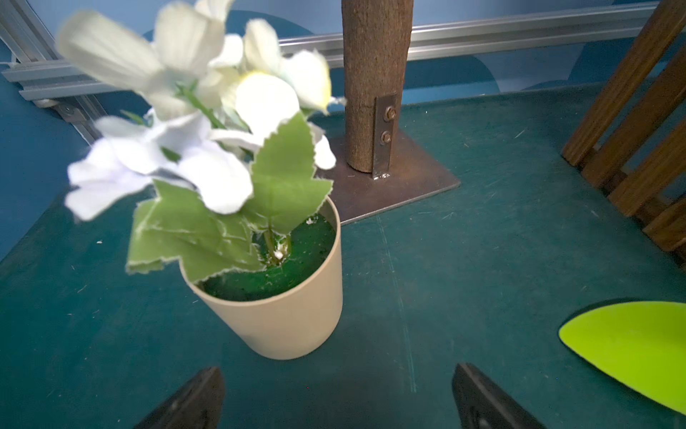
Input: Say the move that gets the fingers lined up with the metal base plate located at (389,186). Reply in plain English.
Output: Adjust 5.1 cm right and 1.1 cm up.
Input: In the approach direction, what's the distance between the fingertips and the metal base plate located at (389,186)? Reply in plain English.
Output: About 17.4 cm, forward only.
